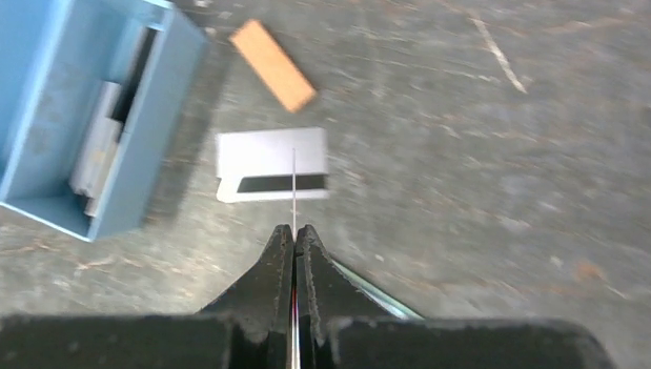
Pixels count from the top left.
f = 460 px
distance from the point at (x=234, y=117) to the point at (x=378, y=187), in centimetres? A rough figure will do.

~13 cm

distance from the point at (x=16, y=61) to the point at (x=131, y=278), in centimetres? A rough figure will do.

~20 cm

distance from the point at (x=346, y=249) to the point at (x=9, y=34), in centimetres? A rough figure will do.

~31 cm

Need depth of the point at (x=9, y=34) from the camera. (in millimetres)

It's about 333 mm away.

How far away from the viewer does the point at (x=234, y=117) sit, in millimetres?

356 mm, roughly.

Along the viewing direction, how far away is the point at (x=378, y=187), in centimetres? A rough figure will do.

The point at (x=378, y=187) sits about 34 cm away.

